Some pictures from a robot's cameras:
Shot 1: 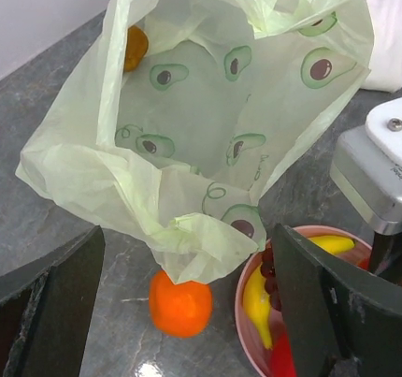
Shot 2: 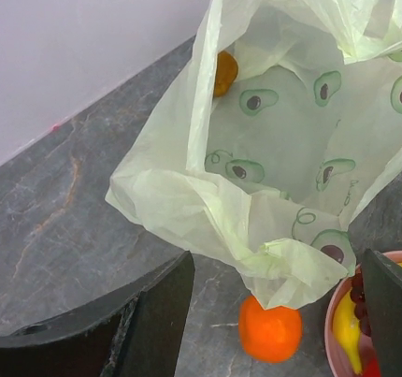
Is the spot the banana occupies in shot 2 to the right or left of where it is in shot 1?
Right
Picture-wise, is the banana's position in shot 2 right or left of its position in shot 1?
Right
